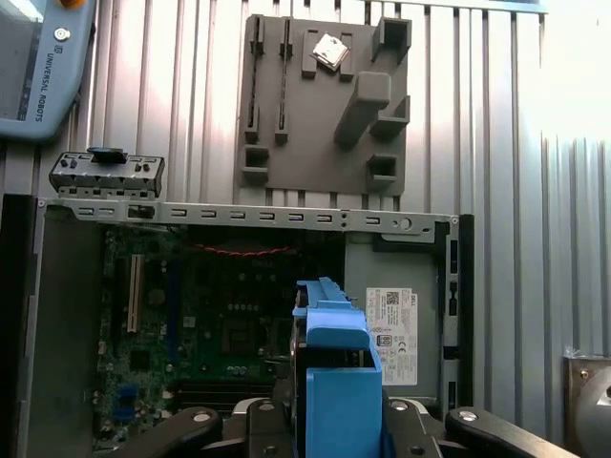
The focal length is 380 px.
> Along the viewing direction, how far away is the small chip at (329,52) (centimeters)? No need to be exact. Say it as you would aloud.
Forty-six centimetres
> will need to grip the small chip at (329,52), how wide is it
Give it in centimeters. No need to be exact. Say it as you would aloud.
Four centimetres
